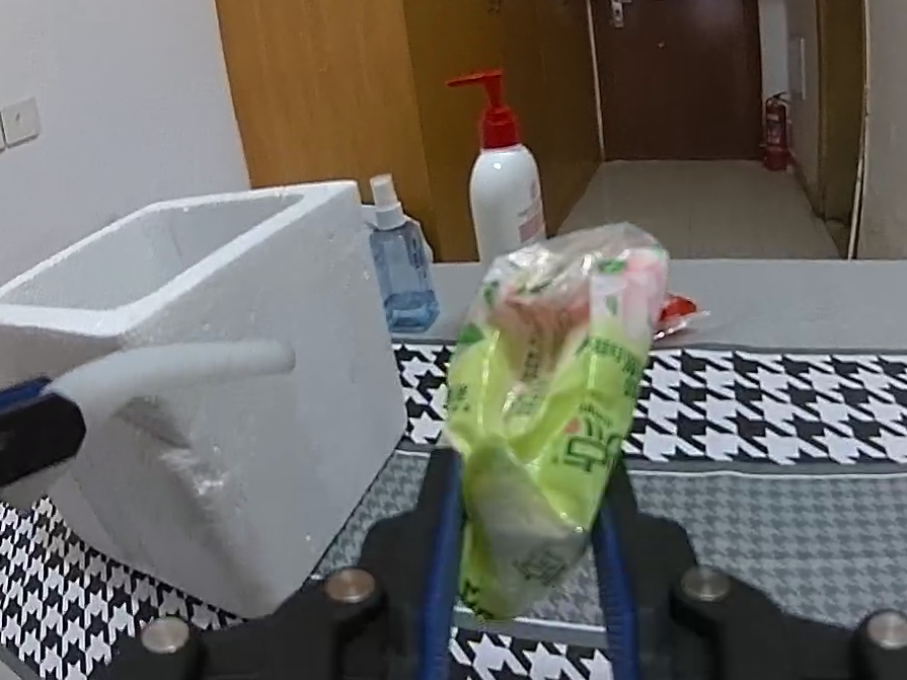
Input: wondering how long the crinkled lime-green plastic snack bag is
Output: about 8.6 centimetres
